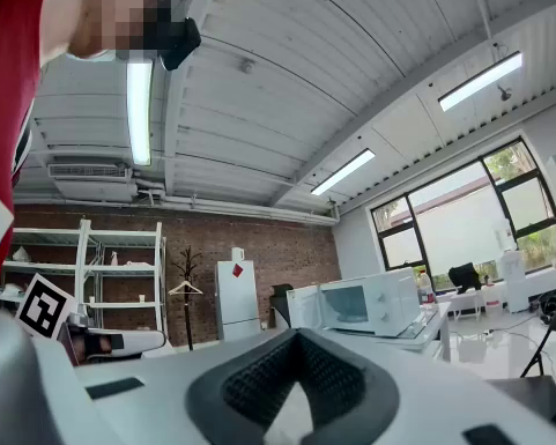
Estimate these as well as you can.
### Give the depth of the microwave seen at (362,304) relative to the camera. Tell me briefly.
I'd estimate 0.65 m.

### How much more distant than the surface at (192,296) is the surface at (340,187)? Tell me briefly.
Around 0.99 m, I think.

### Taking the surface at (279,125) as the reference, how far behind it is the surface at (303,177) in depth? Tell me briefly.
Roughly 0.69 m.

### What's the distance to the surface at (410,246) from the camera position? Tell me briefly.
The depth is 2.86 m.

